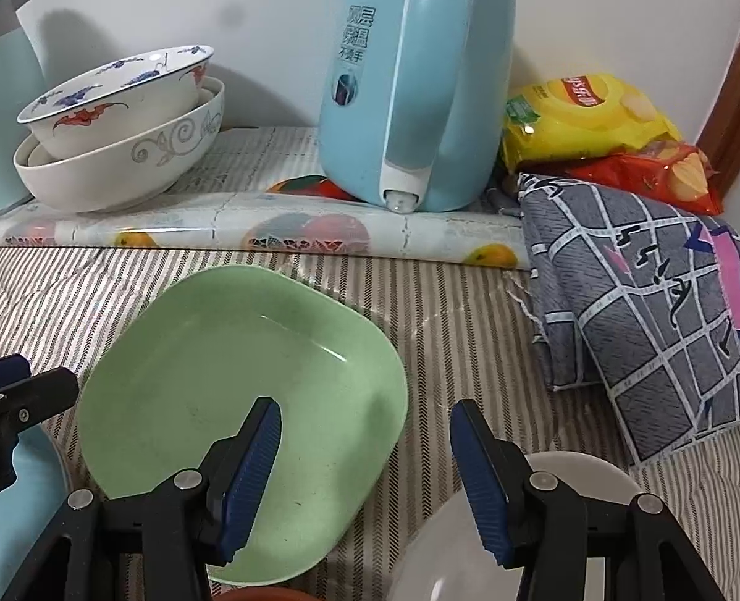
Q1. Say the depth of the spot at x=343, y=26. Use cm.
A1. 20.9 centimetres

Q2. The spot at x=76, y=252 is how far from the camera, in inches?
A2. 9.1 inches

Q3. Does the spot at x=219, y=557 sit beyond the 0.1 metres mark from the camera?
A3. No

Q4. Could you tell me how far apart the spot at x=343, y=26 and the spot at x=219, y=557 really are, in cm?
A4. 28.2 centimetres

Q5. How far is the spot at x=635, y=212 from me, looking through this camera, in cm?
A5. 20.9 centimetres

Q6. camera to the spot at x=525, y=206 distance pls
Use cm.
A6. 22.3 centimetres

